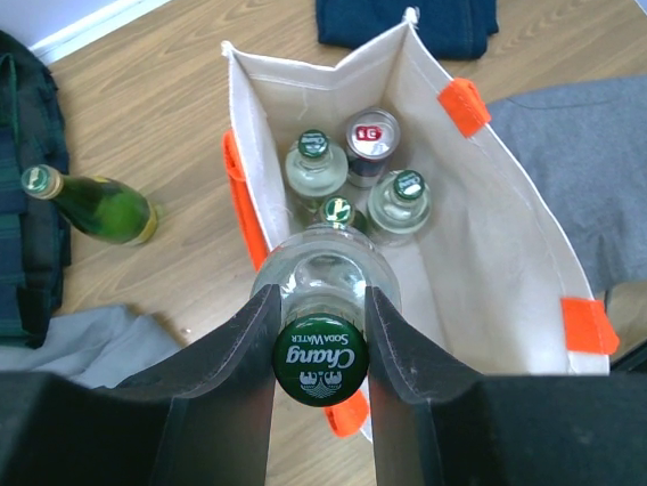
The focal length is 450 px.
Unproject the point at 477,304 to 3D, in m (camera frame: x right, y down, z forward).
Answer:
(0.152, 0.060, 0.432)

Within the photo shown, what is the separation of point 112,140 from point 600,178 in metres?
0.61

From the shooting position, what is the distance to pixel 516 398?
0.03 metres

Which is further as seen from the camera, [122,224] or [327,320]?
[122,224]

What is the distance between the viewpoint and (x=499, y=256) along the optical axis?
15.18 inches

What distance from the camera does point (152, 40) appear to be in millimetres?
603

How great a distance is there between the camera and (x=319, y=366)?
0.08 metres

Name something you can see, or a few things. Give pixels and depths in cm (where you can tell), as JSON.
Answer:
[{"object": "round can", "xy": [370, 143], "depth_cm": 43.2}, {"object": "clear glass bottle", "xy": [322, 266]}, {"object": "green bottle", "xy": [95, 205], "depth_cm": 43.9}]

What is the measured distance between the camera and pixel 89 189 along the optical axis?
430mm

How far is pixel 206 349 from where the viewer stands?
3.63 inches

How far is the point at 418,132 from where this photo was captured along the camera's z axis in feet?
1.39

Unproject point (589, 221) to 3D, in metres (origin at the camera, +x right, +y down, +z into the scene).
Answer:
(0.305, -0.024, 0.495)

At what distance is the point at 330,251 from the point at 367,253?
18 mm

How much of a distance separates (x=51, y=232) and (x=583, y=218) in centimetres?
62.2

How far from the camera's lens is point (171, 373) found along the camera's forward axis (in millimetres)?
79

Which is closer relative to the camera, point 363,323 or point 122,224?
point 363,323

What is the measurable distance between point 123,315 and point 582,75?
0.66m

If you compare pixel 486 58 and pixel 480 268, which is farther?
pixel 486 58
